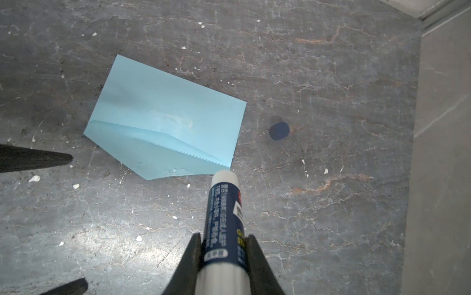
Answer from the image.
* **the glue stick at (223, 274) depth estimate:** 0.06 m
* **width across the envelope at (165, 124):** 0.22 m
